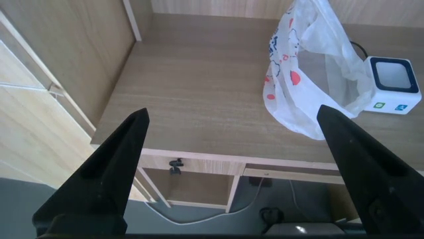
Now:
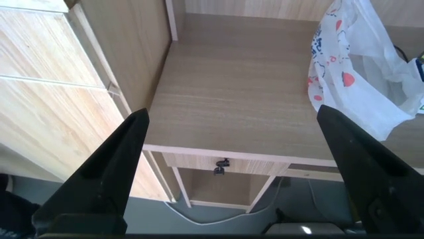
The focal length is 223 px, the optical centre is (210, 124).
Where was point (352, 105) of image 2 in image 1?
[301, 104]
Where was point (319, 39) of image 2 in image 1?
[275, 37]
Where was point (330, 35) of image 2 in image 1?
[284, 33]
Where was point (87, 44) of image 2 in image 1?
[15, 44]
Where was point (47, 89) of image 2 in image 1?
out of view
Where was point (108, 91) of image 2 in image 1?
[50, 91]
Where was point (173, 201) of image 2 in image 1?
[153, 201]
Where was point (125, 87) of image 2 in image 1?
[72, 88]
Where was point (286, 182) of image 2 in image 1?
[267, 182]
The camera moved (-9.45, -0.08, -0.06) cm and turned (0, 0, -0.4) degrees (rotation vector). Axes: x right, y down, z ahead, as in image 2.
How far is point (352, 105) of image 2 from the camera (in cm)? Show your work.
In image 1: (301, 104)
Lens distortion: small
Without the rotation = (301, 104) rotated by (0, 0, 0.4) degrees = (301, 105)
Disparity in x = 301 − 352 = -51 px
Pixels from centre = 301 − 210 = 91 px
Depth = (focal length × move right − pixels from centre × move ahead) ÷ disparity = (223 × (-9.45) − 91 × (-0.06)) ÷ (-51) = (-2107.35 − (-5.46)) ÷ (-51) = -2101.89 ÷ (-51) = 41.2 cm
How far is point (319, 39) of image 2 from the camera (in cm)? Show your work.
In image 1: (275, 37)
Lens distortion: small
Without the rotation = (275, 37) rotated by (0, 0, 0.4) degrees = (276, 37)
Disparity in x = 276 − 319 = -43 px
Pixels from centre = 276 − 210 = 66 px
Depth = (focal length × move right − pixels from centre × move ahead) ÷ disparity = (223 × (-9.45) − 66 × (-0.06)) ÷ (-43) = (-2107.35 − (-3.96)) ÷ (-43) = -2103.39 ÷ (-43) = 48.9 cm
